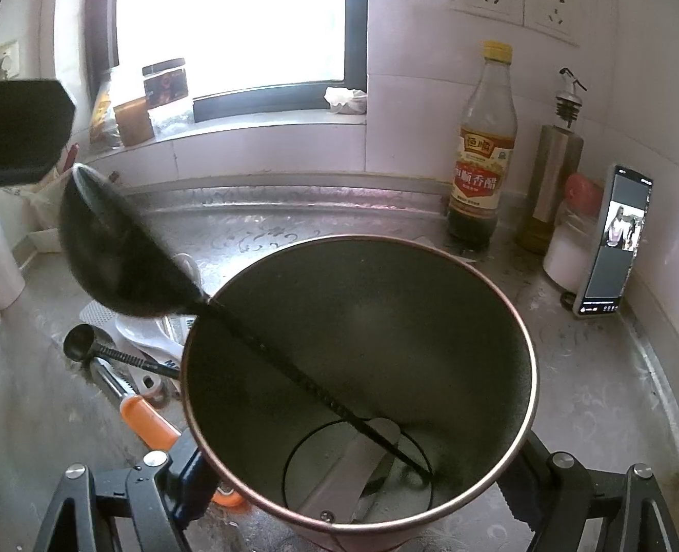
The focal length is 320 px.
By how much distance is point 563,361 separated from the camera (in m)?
0.222

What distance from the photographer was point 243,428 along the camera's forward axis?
0.098 m

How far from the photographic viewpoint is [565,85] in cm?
25.0

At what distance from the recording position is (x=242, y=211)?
44.9 centimetres

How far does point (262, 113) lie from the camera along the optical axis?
1.517 feet

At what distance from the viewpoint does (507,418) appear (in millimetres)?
75

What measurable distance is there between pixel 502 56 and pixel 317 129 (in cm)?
25.2

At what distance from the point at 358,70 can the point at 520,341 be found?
1.544 feet

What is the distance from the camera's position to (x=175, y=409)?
20.0cm

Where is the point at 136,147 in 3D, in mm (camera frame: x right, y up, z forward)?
(-350, 229, 432)

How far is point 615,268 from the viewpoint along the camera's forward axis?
0.765 ft

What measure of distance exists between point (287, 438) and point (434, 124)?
1.255 ft

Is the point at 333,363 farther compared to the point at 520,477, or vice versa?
the point at 333,363

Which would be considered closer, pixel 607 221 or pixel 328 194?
pixel 607 221

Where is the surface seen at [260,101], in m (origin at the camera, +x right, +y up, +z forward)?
(-0.134, 0.296, 0.465)

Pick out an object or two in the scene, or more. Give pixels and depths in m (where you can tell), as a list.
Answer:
- cup (361, 391): 0.137 m
- ladle (115, 258)

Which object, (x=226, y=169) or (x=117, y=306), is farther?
(x=226, y=169)

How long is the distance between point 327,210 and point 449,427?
363mm
